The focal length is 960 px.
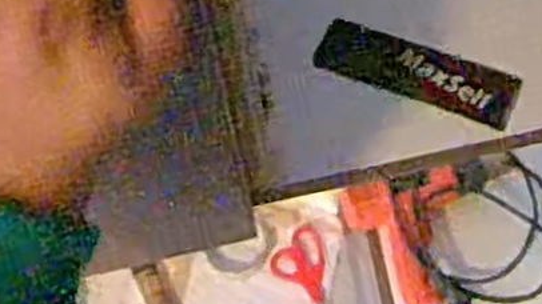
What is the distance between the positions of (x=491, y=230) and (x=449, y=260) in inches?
2.74

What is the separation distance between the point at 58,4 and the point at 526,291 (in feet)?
3.030

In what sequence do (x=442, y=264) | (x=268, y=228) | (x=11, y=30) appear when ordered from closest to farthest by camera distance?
(x=11, y=30) < (x=442, y=264) < (x=268, y=228)

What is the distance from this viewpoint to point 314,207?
1243 mm

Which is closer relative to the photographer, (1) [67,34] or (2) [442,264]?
(1) [67,34]

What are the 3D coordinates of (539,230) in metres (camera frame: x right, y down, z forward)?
(0.331, 0.096, 1.161)

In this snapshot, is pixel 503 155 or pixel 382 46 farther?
pixel 503 155

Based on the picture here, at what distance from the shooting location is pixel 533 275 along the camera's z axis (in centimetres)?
114.0

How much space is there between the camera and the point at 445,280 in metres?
1.119

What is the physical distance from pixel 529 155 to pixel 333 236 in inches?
10.51

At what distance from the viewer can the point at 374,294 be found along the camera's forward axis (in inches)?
45.45

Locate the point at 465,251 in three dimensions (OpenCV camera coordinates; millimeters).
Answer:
(233, 119, 1134)

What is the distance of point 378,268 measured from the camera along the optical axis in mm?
1163

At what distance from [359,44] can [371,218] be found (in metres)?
0.588

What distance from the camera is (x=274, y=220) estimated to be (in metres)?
1.249

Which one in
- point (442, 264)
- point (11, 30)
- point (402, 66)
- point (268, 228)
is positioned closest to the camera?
point (11, 30)

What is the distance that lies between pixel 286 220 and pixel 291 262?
5.8cm

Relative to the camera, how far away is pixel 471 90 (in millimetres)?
612

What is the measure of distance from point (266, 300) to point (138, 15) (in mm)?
891

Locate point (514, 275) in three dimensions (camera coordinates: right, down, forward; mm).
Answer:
(295, 150, 1141)

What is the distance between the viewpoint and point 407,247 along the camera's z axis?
1.127 m

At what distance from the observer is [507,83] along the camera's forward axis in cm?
60.5
